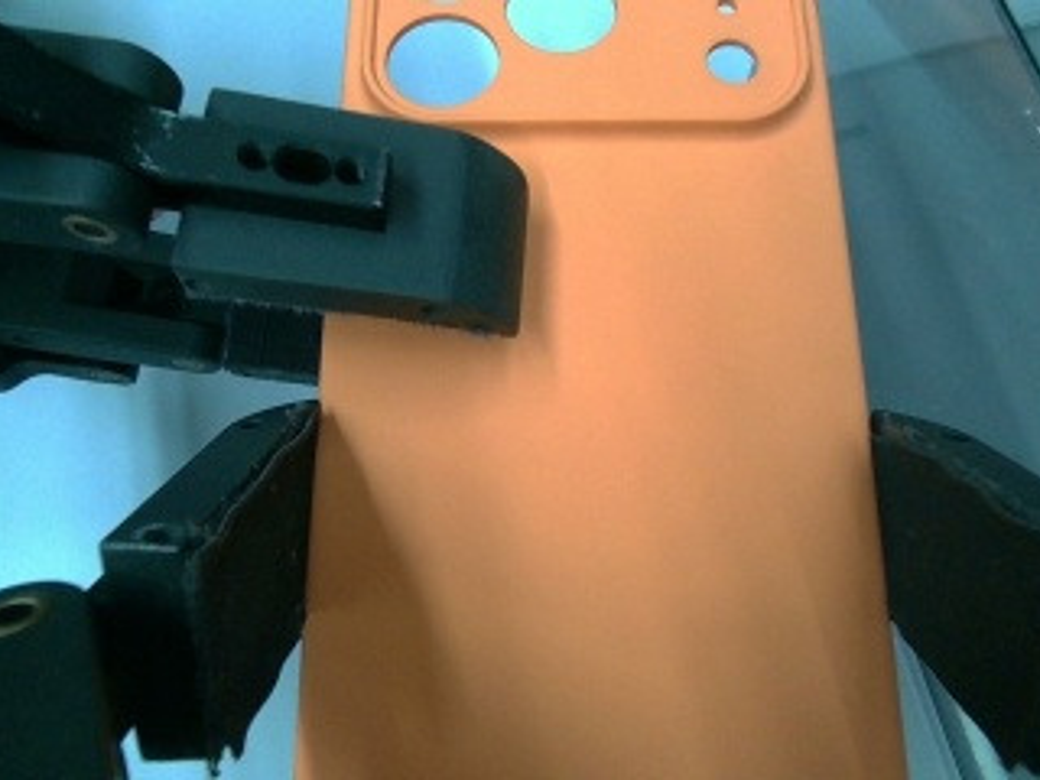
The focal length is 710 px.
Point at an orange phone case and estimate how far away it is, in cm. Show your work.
Location: (599, 612)
Opposite edges: (323, 390), (862, 390)
Size in the image = 862 - 323 = 539 px
Actual size: about 6.5 cm
Depth = focal length * actual size / size in the image = 710 * 6.5 / 539 = 8.6 cm
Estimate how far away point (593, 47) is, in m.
0.09
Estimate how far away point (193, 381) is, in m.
0.19
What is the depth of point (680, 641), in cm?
7.9
